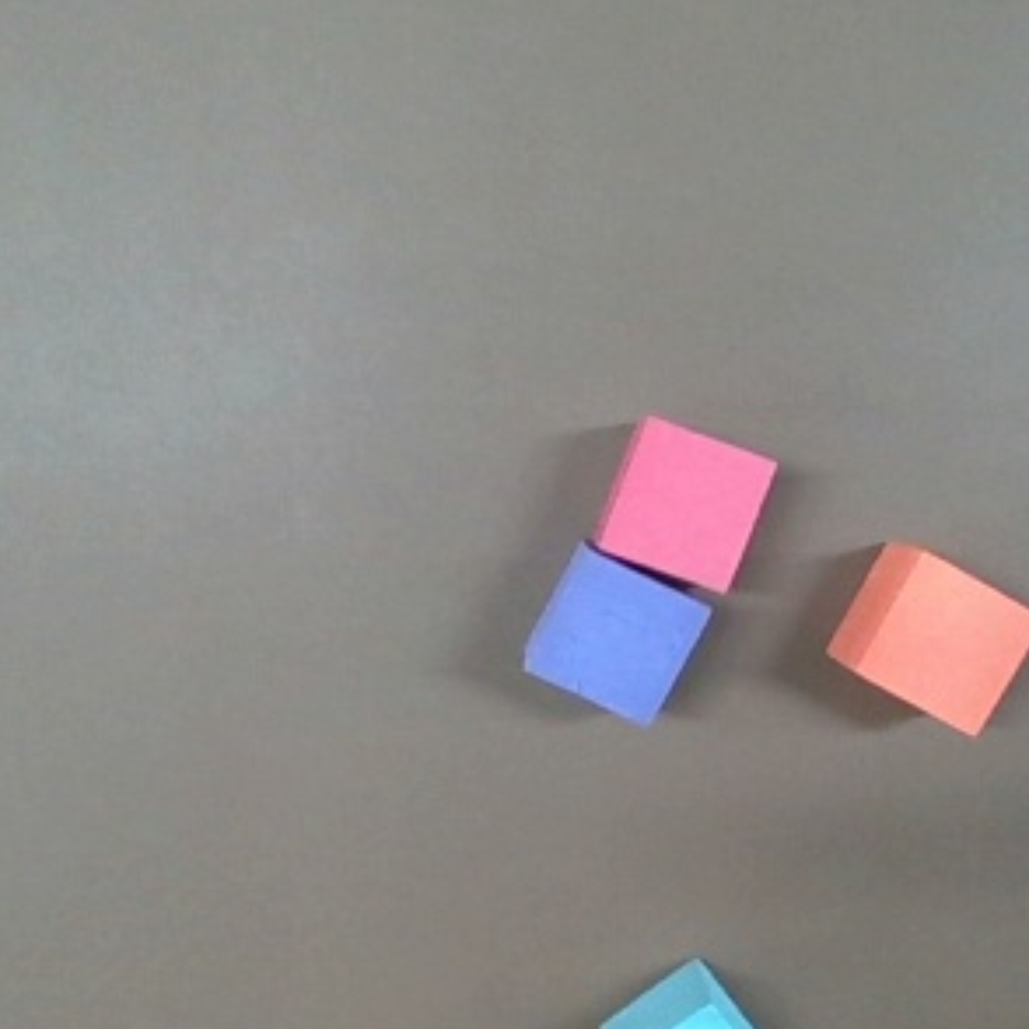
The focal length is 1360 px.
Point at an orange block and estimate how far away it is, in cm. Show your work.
Location: (936, 635)
Edge pixels: (858, 592), (1010, 679)
Size in the image = sqrt((1010 - 858)^2 + (679 - 592)^2) = 175 px
Actual size ≈ 7.6 cm
Distance = focal length * actual size / size in the image = 1360 * 7.6 / 175 = 59.1 cm
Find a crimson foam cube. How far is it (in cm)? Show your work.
Location: (687, 502)
Edge pixels: (661, 571), (710, 436)
Size in the image = sqrt((710 - 661)^2 + (571 - 436)^2) = 144 px
Actual size ≈ 6.0 cm
Distance = focal length * actual size / size in the image = 1360 * 6.0 / 144 = 56.7 cm
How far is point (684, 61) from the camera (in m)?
0.605
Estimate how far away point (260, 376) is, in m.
0.635
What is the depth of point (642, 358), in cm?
62.8
